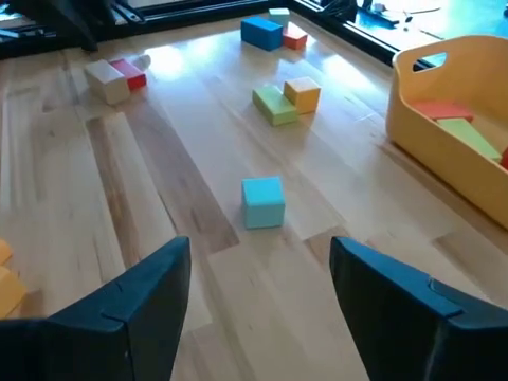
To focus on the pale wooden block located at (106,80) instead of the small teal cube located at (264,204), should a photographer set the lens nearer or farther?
Farther.
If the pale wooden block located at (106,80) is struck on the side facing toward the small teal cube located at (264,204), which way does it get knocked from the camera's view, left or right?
Left.
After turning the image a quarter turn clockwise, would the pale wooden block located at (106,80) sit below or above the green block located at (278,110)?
Above.
